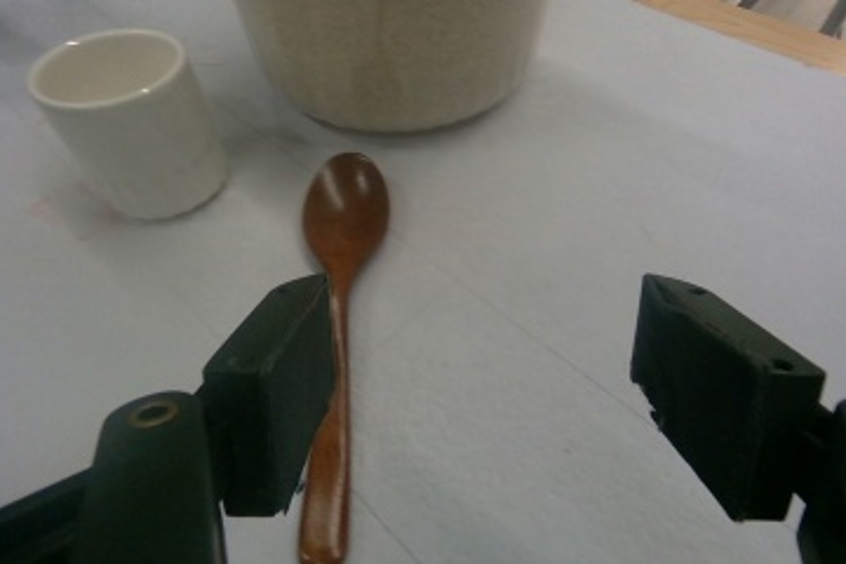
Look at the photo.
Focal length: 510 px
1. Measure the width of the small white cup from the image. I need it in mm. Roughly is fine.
The small white cup: about 59 mm.
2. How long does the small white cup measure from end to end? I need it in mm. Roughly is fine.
Somewhere around 86 mm.
